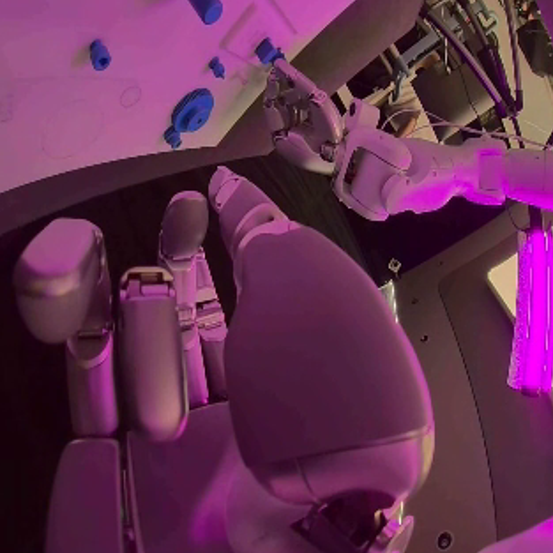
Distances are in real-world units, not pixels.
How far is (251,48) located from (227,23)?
0.064 m

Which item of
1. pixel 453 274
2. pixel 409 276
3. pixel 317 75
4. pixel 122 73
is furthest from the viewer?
pixel 409 276

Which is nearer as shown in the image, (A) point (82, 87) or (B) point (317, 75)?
(A) point (82, 87)

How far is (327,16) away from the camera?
0.266m

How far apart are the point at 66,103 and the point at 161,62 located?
3.67 inches

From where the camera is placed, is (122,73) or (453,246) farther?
(453,246)

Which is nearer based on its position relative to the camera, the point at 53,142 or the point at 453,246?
the point at 53,142

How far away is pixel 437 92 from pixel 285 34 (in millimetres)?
1539

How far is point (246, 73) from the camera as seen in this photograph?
0.287 m

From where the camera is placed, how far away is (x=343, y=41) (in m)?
0.378

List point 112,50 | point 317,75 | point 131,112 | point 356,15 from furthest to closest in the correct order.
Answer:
point 317,75, point 356,15, point 131,112, point 112,50

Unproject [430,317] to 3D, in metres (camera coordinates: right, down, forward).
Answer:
(1.746, 0.379, 2.410)

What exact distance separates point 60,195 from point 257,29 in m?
0.282

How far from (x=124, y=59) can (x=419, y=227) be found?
355.3 centimetres

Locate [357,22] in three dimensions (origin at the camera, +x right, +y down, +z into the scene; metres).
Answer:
(0.163, -0.370, 0.330)

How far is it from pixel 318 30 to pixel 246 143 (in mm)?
321

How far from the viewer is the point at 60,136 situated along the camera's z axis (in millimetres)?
142

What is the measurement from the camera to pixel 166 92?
0.212m

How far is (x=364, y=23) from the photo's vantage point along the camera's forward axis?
35.1 centimetres

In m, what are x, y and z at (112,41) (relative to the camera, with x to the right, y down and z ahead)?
(-0.118, -0.140, 0.113)

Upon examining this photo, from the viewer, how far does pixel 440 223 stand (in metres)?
2.833

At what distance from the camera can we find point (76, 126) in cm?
15.0

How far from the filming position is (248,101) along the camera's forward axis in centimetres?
36.9
